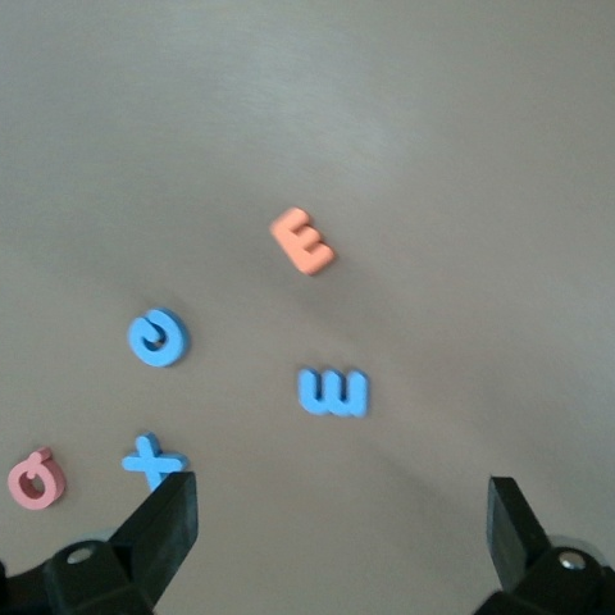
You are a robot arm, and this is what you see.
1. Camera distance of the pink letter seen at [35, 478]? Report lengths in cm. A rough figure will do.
31 cm
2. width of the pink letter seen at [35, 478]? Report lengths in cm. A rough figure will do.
4 cm
